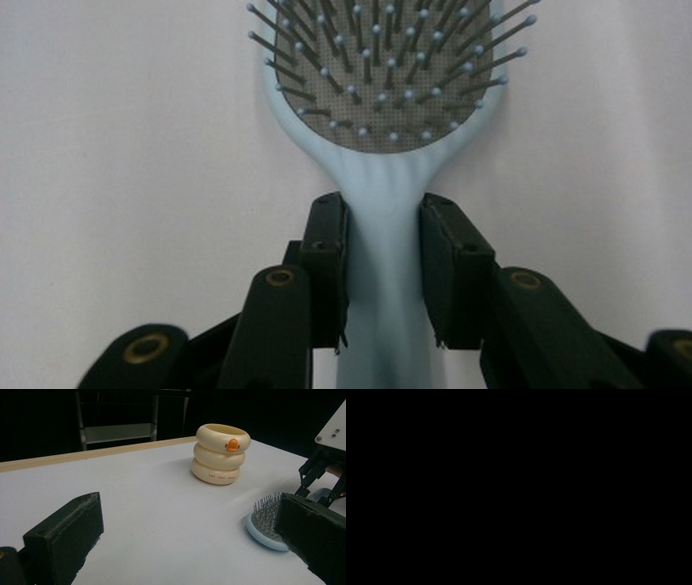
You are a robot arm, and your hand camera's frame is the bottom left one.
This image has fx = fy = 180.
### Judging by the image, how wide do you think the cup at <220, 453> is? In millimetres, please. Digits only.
97

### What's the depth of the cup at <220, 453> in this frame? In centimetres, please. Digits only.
32

